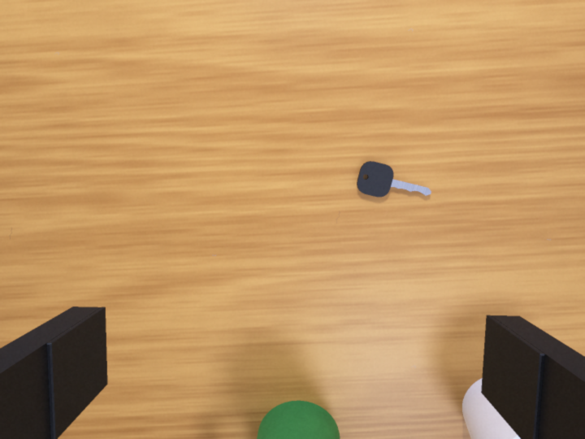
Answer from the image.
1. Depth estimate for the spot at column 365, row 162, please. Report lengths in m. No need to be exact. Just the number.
0.31
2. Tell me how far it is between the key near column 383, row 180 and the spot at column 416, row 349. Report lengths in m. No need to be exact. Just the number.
0.14
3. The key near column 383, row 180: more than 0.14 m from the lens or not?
yep
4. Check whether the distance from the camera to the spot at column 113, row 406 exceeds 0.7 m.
nope
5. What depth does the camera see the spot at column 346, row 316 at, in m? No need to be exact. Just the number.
0.33
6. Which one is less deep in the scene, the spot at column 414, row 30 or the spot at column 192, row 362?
spot at column 414, row 30
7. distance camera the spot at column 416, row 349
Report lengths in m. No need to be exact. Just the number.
0.33
